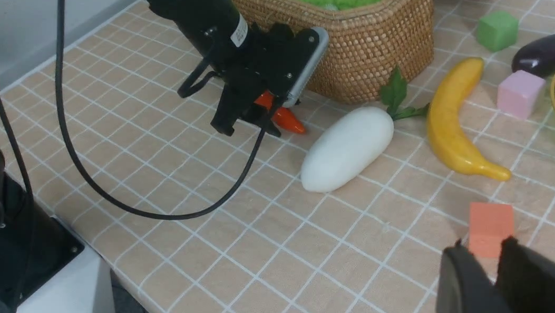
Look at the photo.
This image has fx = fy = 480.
How far back from the lens is pixel <301, 225>? Answer: roughly 49.8 centimetres
Which is closest to the camera between pixel <309, 107> and pixel <260, 272>? Answer: pixel <260, 272>
Q: distance between pixel <250, 96> and pixel <137, 284>? Answer: roughly 22.7 centimetres
From this vantage point, how far off is pixel <286, 132>? Answer: roughly 60.1 centimetres
Determine whether pixel <137, 284> is positioned at a distance of less than 90 centimetres from the camera. True or false? Answer: true
